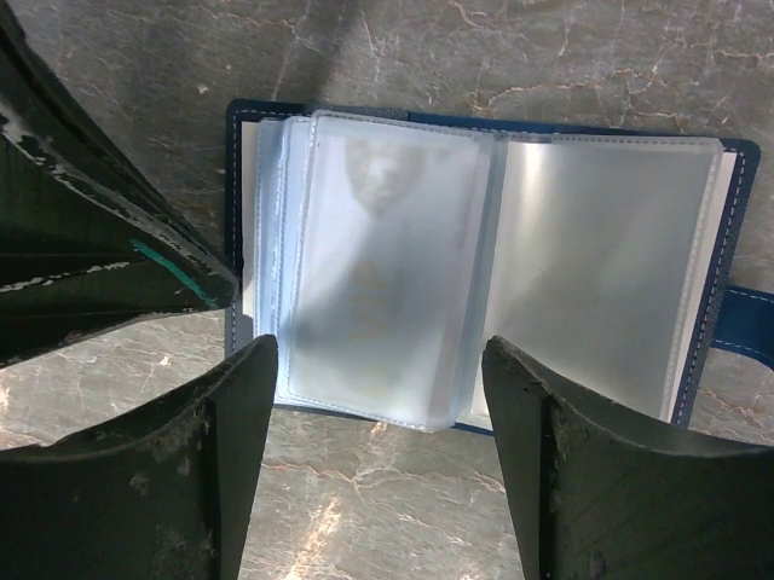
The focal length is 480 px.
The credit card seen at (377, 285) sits 15cm from the camera.
